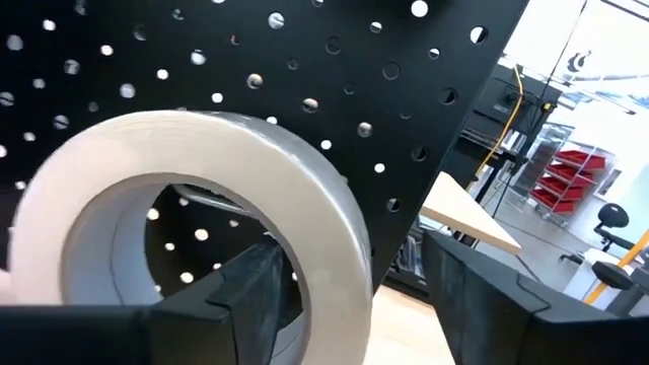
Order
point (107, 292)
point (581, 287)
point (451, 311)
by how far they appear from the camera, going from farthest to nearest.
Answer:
point (581, 287) → point (107, 292) → point (451, 311)

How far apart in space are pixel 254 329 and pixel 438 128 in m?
0.106

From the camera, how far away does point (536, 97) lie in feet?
7.501

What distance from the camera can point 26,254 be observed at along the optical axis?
0.101m

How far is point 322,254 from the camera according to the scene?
0.311 feet

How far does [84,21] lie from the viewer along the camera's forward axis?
0.130 metres

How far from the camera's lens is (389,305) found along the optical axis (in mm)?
324

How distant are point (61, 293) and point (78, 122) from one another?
74mm

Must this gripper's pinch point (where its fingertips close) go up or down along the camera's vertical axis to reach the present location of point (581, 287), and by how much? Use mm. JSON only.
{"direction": "down", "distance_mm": 702}

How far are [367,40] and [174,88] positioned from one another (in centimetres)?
8.1

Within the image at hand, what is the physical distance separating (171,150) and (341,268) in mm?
58

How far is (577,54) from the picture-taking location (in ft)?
10.523

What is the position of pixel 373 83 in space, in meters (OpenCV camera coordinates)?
(0.019, -0.041, 0.132)

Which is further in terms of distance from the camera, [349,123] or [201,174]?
[349,123]

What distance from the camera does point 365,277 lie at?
98 millimetres

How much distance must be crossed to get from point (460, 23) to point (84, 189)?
0.466 ft

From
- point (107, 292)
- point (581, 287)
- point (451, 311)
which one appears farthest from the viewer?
point (581, 287)

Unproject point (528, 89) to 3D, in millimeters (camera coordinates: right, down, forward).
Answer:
(1432, -673, 2313)

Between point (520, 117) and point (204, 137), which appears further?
point (520, 117)

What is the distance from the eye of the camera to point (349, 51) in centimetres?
12.9

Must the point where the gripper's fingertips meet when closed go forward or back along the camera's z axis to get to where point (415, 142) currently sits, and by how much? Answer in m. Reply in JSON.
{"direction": "forward", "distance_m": 0.029}

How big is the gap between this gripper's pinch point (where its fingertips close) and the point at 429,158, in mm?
54

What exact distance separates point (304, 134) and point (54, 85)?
107 mm

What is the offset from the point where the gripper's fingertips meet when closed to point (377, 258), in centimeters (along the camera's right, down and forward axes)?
(1.3, 1.5, 4.0)

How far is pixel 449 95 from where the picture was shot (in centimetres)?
13.4

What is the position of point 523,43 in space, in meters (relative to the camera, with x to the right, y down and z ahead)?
(1.803, -1.297, 2.984)

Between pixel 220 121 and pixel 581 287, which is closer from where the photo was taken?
pixel 220 121
